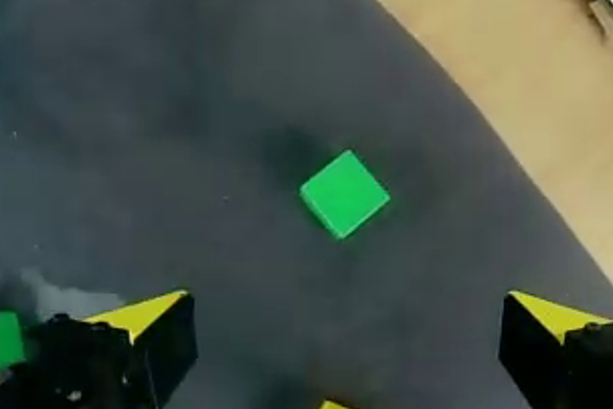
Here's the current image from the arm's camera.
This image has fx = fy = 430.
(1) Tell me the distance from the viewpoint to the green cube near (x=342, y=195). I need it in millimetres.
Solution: around 193 millimetres
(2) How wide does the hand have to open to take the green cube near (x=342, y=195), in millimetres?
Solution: around 30 millimetres
